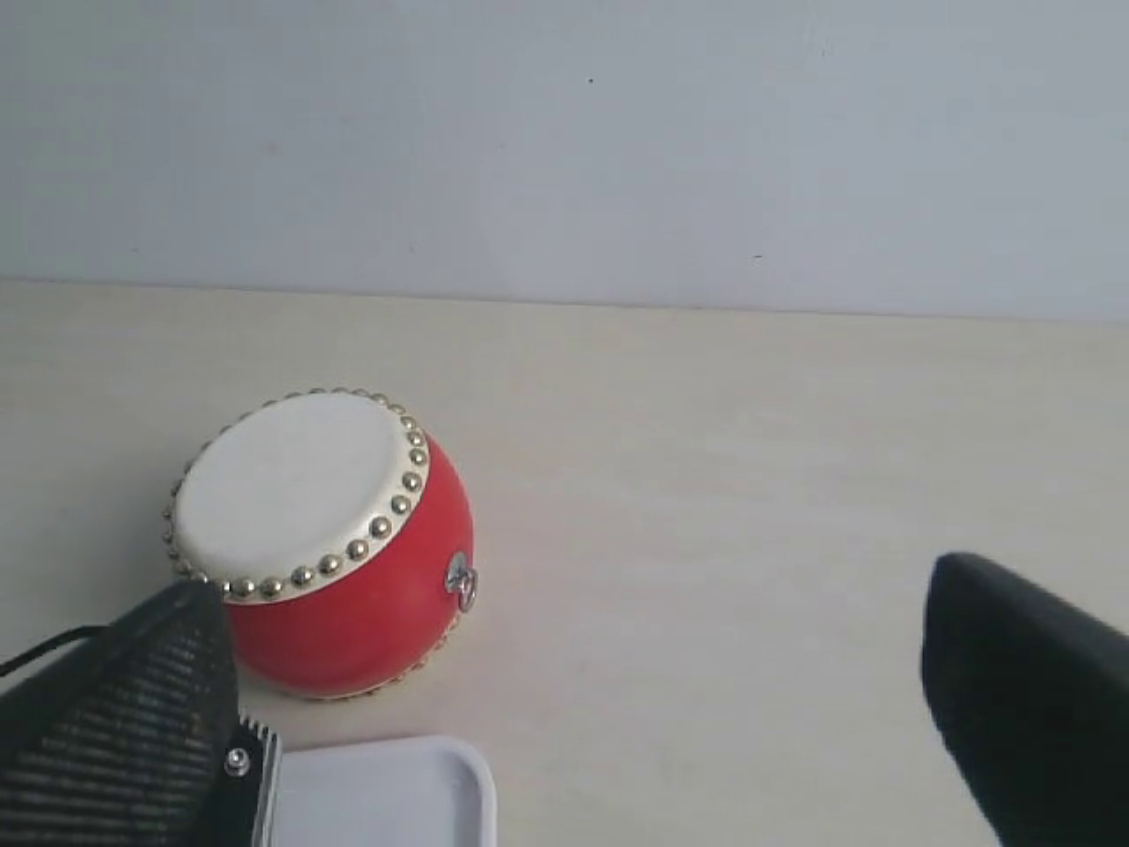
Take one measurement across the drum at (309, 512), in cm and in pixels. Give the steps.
True size ≈ 14.8 cm
Endpoints: (241, 418), (419, 664)
Size in the image = √((419 - 241)² + (664 - 418)²) = 304 px
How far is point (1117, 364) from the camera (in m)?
0.510
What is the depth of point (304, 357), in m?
0.642
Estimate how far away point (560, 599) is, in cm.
45.4
